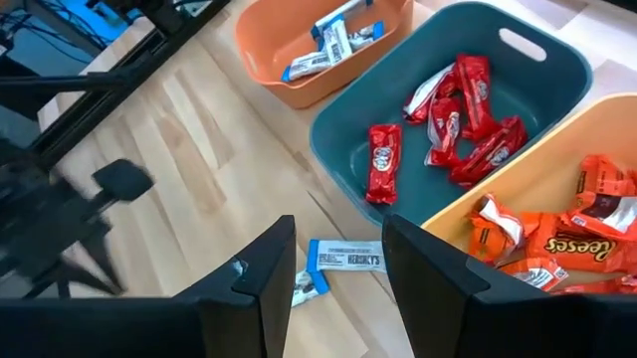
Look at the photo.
Someone sharing the camera's viewpoint is told to glance toward the teal bin located at [538, 88]. With 12 o'clock straight ahead, should they glance nearer 3 o'clock or 9 o'clock?
a) 3 o'clock
b) 9 o'clock
a)
To centre the teal bin located at [538, 88], which direction would be counterproductive to pan, right or left?
a) left
b) right
a)
